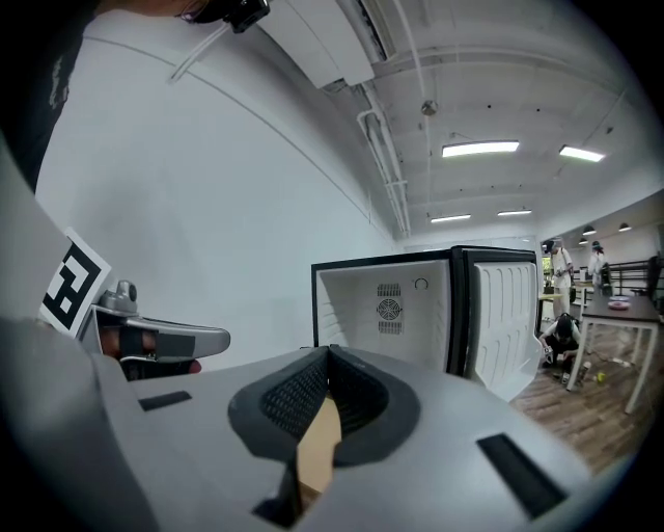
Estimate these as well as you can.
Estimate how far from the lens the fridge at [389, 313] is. 1.8 ft
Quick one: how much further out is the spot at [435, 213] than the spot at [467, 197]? 2.4 ft
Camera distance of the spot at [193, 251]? 1.4 ft
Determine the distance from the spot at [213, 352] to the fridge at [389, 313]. 1.8 ft
